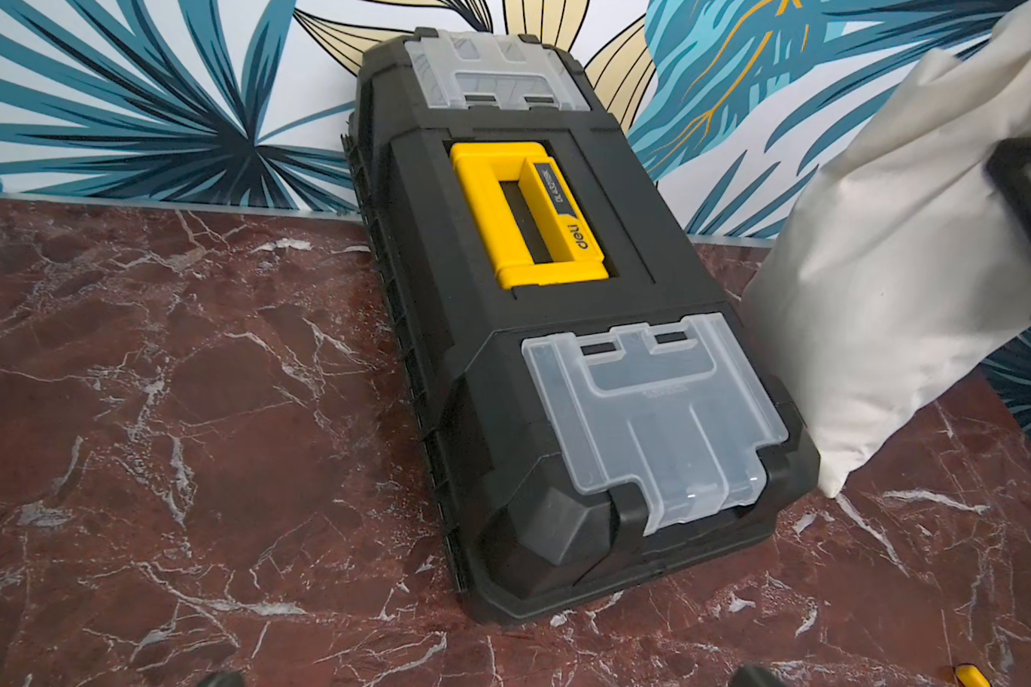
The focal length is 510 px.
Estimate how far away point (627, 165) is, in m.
0.365
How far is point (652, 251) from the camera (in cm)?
32.4
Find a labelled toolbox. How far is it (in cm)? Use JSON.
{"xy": [618, 451], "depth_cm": 24.2}
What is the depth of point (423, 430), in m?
0.317
